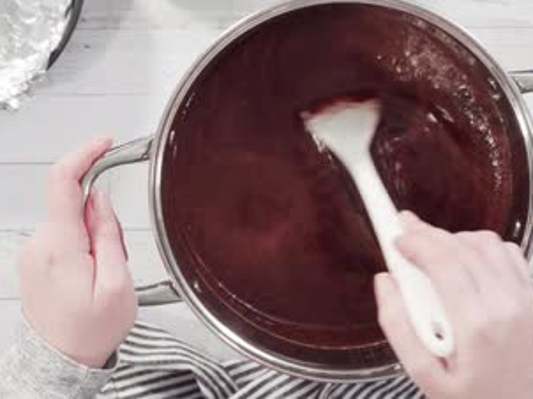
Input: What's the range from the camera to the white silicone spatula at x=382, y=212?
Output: 83.7 centimeters
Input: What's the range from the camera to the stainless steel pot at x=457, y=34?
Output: 82.6 centimeters
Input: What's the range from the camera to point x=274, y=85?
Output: 88.0 centimeters
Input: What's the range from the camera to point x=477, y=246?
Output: 77.2 centimeters
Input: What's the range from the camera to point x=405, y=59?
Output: 89.0 centimeters
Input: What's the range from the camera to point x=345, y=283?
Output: 89.4 centimeters
